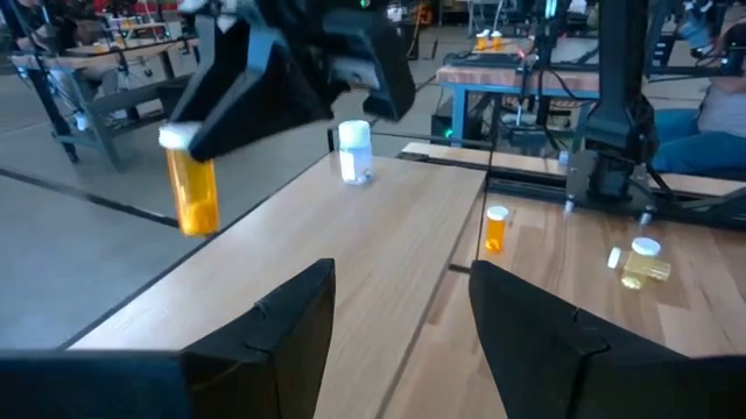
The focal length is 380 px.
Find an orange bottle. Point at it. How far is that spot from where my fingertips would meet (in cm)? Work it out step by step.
Where the fingertips would meet: at (410, 278), depth ≈ 11.0 cm
Orange bottle: at (191, 184), depth ≈ 22.6 cm
Ahead = object depth − fingertip depth = 22.6 − 11.0 = 11.6 cm
Right of the fingertips ≈ -12.1 cm
Down from the fingertips ≈ -3.6 cm
Total distance = √(ahead² + right² + down²) = √(11.6² + (-12.1)² + (-3.6)²) = 17.1 cm
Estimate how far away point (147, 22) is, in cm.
314.2
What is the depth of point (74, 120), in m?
3.069
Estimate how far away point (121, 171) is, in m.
2.919
